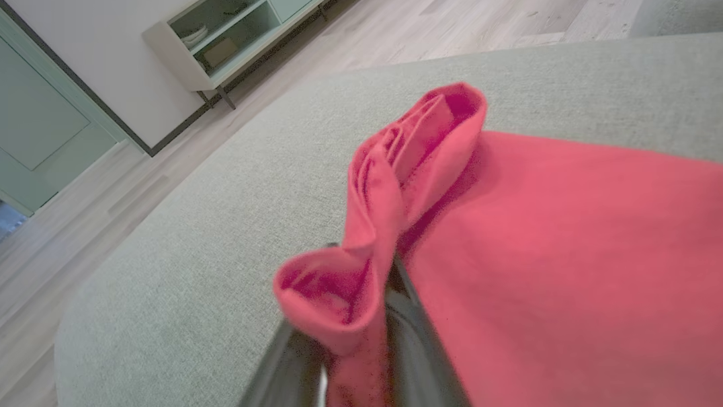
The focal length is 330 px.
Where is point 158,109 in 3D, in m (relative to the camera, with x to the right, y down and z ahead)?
(-1.118, -0.516, 1.814)

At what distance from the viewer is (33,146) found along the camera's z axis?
6.669ft

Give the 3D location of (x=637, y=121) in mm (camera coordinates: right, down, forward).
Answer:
(139, -41, 169)

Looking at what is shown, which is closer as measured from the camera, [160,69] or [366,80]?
[366,80]

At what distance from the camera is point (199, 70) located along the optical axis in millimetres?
1674

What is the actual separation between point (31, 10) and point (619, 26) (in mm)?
2218

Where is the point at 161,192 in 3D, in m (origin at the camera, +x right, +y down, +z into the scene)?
(-0.914, -0.053, 1.486)

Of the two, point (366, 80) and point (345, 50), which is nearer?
point (366, 80)

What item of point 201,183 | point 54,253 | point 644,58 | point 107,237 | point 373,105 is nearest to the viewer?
point 644,58

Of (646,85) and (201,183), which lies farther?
(201,183)

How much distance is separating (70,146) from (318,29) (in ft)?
6.06

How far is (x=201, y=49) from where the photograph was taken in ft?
5.87

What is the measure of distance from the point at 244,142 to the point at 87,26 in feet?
5.84

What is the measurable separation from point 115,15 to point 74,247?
1150mm

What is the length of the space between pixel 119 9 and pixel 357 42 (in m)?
1.17

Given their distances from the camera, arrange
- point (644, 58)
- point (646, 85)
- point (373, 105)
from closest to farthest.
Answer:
1. point (646, 85)
2. point (644, 58)
3. point (373, 105)

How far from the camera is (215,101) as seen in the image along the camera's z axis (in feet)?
6.59

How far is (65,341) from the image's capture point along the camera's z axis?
0.30 metres

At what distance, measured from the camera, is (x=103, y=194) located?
74.78 inches

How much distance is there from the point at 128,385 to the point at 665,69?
1.284 ft

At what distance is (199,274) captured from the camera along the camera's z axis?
0.25 metres

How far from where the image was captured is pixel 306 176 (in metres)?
0.27

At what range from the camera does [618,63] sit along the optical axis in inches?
8.59
